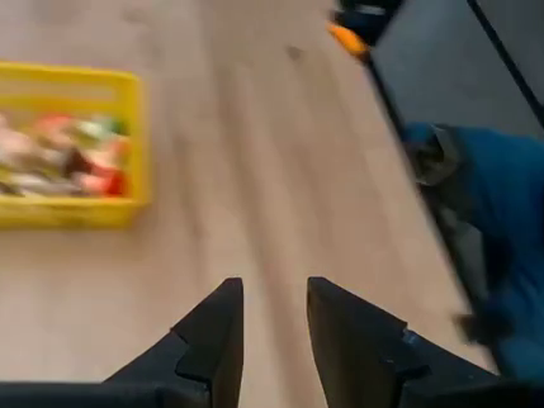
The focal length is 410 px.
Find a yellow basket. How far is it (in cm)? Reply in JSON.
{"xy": [25, 90], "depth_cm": 30.0}
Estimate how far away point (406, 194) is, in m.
0.40
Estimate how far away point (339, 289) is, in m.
0.10
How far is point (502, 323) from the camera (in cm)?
35.6
